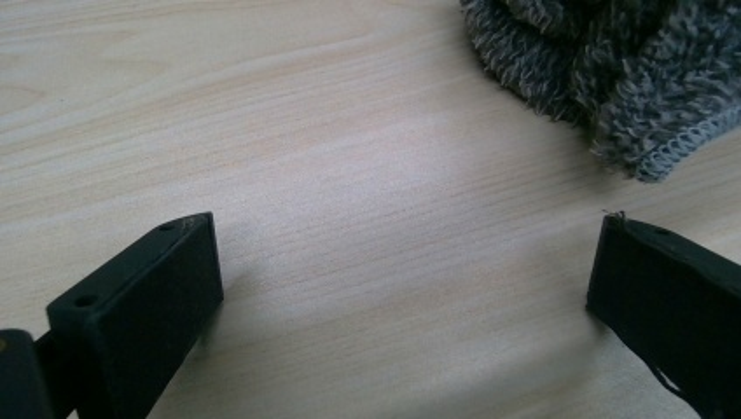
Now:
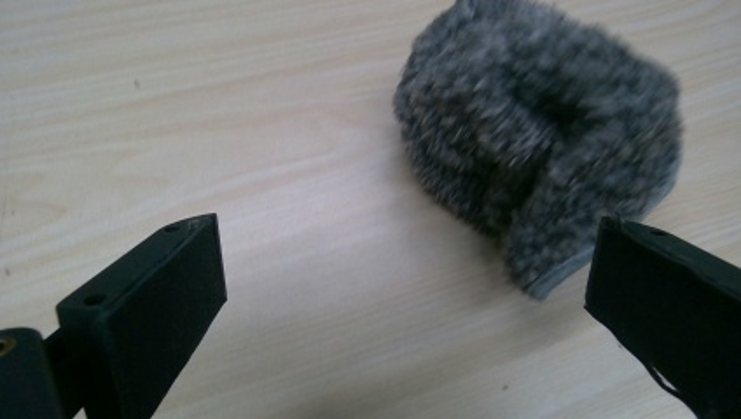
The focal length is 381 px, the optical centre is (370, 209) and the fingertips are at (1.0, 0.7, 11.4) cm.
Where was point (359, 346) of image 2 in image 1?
[406, 251]
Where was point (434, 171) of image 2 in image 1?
[504, 39]
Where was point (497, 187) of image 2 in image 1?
[595, 42]
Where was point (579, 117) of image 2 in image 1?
out of view
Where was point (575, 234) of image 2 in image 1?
[716, 90]
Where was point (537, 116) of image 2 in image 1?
out of view
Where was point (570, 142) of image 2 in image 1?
out of view
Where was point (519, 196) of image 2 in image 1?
[632, 45]
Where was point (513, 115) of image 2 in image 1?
out of view
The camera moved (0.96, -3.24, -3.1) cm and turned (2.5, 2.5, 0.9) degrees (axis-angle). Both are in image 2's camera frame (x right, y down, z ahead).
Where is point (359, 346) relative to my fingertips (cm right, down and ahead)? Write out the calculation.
Match in image 1: (406, 251)
Lens distortion: small
Without the rotation = (406, 251) rotated by (-2.5, -2.5, -0.9) degrees = (390, 267)
Shift in y = 267 − 346 = -79 px
Pixels from centre = 267 − 209 = 58 px
Depth = (focal length × move down − pixels from centre × move ahead) / shift = (381 × (-3.24) − 58 × (-3.1)) / (-79) = (-1234.44 − (-179.8)) / (-79) = -1054.64 / (-79) = 13.3 cm
Right of the camera = (x − centre x) × depth / focal length = (359 − 370) × 13.3 / 381 = -0.4 cm
Down from the camera = (y − centre y) × depth / focal length = (346 − 209) × 13.3 / 381 = 4.8 cm
From the fingertips = (right, down, depth) − fingertips = (-0.4, 4.8, 13.3) − (1.0, 0.7, 11.4) = (-1.4, 4.1, 1.9) cm
If I closed now, would that point be between the fingertips? no
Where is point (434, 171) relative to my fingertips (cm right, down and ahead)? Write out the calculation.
Match in image 1: (504, 39)
Lens distortion: small
Without the rotation = (504, 39) rotated by (-2.5, -2.5, -0.9) degrees = (481, 59)
Shift in y = 59 − 171 = -112 px
Pixels from centre = 59 − 209 = -150 px
Depth = (focal length × move down − pixels from centre × move ahead) / shift = (381 × (-3.24) − (-150) × (-3.1)) / (-112) = (-1234.44 − 465) / (-112) = -1699.44 / (-112) = 15.2 cm
Right of the camera = (x − centre x) × depth / focal length = (434 − 370) × 15.2 / 381 = 2.6 cm
Down from the camera = (y − centre y) × depth / focal length = (171 − 209) × 15.2 / 381 = -1.5 cm
From the fingertips = (right, down, depth) − fingertips = (2.6, -1.5, 15.2) − (1.0, 0.7, 11.4) = (1.6, -2.2, 3.8) cm
If I closed now, would that point be between the fingertips? no
